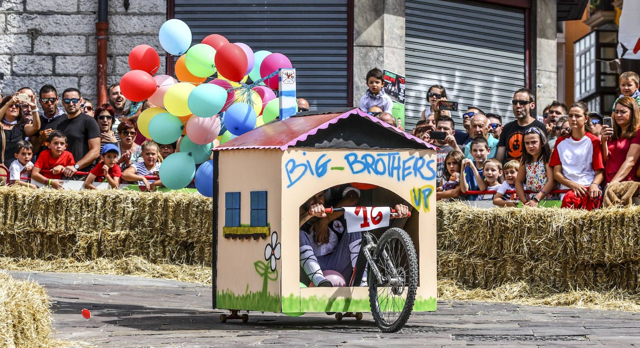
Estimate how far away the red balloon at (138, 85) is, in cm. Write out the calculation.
Opposite edges: (119, 85), (156, 85)
Actual size ≈ 34.0 cm
Size in the image = 156 - 119 = 37 px
Focal length ≈ 1890 px
Distance from the camera = focal length · actual size / size in the image = 1890 · 34.0 / 37 = 1736.8 cm
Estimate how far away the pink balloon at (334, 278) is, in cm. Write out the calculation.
Opposite edges: (326, 270), (343, 286)
Actual size ≈ 19.2 cm
Size in the image = √((343 - 326)² + (286 - 270)²) = 23 px
Distance from the camera = focal length · actual size / size in the image = 1890 · 19.2 / 23 = 1577.7 cm
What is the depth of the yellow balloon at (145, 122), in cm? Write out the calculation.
Opposite edges: (161, 108), (144, 136)
Actual size ≈ 31.5 cm
Size in the image = √((161 - 144)² + (136 - 108)²) = 33 px
Distance from the camera = focal length · actual size / size in the image = 1890 · 31.5 / 33 = 1804.1 cm
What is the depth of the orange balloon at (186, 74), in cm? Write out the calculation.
Opposite edges: (178, 57), (203, 82)
Actual size ≈ 34.1 cm
Size in the image = √((203 - 178)² + (82 - 57)²) = 35 px
Distance from the camera = focal length · actual size / size in the image = 1890 · 34.1 / 35 = 1841.4 cm
